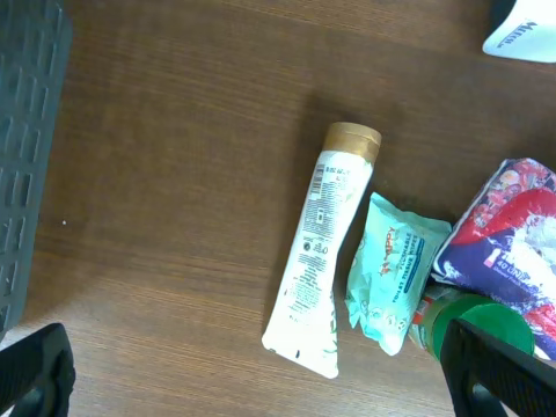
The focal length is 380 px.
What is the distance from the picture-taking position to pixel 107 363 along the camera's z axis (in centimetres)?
34.7

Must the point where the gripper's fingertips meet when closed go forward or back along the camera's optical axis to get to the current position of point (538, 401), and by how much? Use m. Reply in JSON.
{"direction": "back", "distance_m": 0.032}

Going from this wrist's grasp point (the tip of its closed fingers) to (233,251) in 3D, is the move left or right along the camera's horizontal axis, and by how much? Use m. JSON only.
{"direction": "left", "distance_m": 0.037}

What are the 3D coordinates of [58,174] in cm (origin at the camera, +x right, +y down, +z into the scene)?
(-21.0, -3.3, 34.8)

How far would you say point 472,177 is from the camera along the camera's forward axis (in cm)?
37.5

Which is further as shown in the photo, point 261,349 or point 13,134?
point 261,349

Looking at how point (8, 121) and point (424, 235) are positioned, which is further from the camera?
point (424, 235)

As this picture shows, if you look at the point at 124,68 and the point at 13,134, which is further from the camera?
the point at 124,68

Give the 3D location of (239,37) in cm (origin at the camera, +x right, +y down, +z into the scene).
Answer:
(-3.8, -16.6, 36.3)

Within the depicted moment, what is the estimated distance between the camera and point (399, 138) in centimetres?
37.1

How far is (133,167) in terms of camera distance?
35.3 centimetres

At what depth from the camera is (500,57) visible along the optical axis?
380 mm

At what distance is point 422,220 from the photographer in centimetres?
35.1

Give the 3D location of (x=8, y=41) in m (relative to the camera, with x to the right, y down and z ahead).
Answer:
(-0.179, -0.112, 0.239)

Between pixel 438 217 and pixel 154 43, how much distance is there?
32.2 cm

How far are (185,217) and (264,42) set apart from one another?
0.610 ft

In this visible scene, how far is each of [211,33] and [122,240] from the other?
0.715 feet

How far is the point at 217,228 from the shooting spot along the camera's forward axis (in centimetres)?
35.7

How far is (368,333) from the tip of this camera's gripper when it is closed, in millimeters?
263

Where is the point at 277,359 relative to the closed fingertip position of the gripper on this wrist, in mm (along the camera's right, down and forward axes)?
(5, 110, 263)

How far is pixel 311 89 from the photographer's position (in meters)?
0.37

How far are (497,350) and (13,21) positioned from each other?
0.31 meters

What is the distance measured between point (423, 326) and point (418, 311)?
0.59 inches

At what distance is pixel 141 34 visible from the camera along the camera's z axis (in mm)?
357
